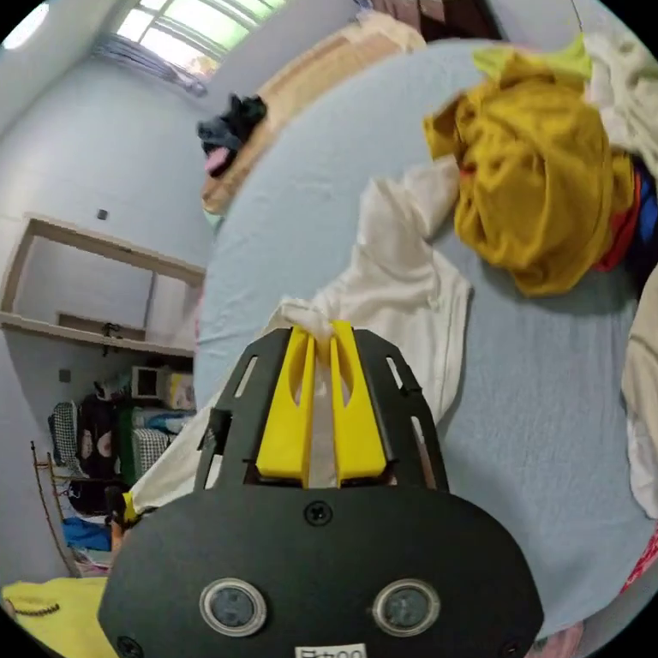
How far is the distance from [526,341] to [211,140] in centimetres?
248.9

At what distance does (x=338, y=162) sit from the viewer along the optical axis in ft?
1.496

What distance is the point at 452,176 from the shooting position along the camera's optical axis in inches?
10.49

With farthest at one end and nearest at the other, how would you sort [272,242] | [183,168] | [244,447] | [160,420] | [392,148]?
[183,168]
[160,420]
[272,242]
[392,148]
[244,447]

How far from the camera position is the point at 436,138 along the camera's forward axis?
26.4cm

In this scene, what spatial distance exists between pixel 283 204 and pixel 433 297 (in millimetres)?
447

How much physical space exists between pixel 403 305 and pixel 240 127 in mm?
2298

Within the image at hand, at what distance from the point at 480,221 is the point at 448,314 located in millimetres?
118

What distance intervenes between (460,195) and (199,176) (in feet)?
10.938

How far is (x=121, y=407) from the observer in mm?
1372

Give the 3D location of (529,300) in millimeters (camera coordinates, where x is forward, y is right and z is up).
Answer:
(224, 238, 35)

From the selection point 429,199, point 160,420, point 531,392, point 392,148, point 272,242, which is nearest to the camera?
point 531,392

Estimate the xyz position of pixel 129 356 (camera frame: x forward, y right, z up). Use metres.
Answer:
(1.609, -1.700, -0.230)

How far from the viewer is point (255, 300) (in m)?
0.534

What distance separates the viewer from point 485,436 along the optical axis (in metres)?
0.226

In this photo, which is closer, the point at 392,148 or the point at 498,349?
the point at 498,349

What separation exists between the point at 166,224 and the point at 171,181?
589 mm

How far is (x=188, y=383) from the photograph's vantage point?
172.1 centimetres

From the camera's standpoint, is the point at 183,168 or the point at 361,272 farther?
the point at 183,168

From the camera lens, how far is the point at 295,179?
21.27 inches

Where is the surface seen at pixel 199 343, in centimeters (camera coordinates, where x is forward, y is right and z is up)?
(67.0, -40.0, -4.2)

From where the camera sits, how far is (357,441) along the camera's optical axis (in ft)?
0.218

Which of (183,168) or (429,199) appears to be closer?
(429,199)
